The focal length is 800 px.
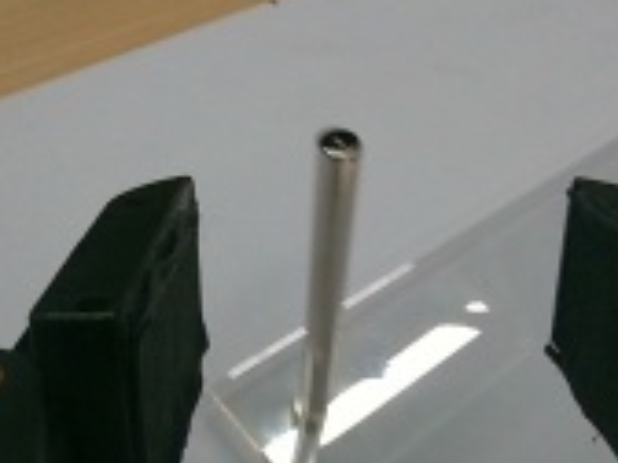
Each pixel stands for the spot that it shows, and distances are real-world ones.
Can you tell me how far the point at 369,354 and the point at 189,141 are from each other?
8.0cm

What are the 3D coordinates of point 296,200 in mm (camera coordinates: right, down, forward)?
(-3, -8, 202)

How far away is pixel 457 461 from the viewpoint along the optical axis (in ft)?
0.503

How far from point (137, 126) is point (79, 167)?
21 millimetres

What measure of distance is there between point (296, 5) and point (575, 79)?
92 mm

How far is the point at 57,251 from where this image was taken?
183mm

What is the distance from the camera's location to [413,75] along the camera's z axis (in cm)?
24.4

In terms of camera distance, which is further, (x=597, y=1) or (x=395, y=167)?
(x=597, y=1)

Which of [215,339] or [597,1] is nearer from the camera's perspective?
[215,339]

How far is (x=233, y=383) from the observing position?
0.162 metres

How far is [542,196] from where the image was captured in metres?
0.210

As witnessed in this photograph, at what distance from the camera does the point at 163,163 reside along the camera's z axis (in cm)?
20.8

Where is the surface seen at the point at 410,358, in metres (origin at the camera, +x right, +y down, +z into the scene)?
(0.022, 0.027, 0.170)

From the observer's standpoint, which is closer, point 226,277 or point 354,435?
point 354,435

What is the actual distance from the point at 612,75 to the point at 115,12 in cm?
17.2

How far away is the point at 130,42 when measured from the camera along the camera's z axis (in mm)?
279

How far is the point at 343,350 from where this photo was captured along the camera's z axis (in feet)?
0.559

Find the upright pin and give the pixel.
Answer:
(325, 306)
